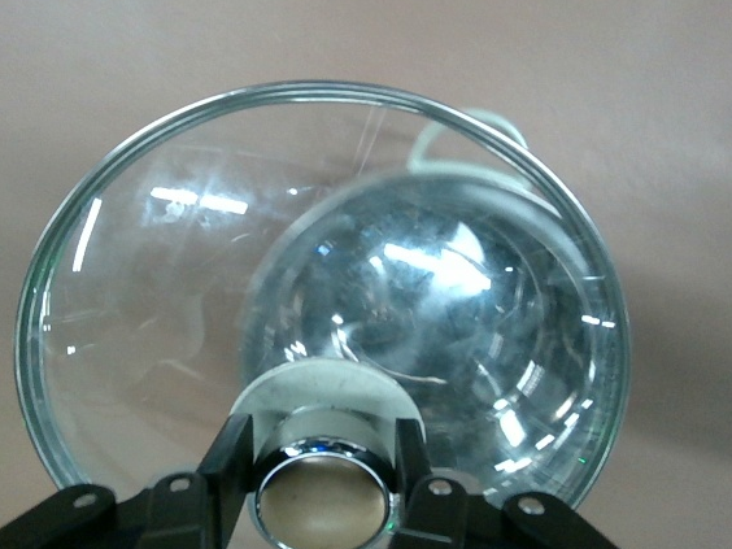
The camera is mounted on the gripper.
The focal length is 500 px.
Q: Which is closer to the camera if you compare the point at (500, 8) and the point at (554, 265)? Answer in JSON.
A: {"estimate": "point at (554, 265)"}
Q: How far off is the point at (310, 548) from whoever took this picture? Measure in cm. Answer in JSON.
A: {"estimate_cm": 15}
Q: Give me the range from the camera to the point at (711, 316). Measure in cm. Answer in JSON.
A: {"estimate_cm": 43}
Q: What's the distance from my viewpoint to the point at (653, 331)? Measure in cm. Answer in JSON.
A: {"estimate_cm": 43}
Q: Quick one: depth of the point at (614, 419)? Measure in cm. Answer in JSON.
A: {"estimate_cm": 21}
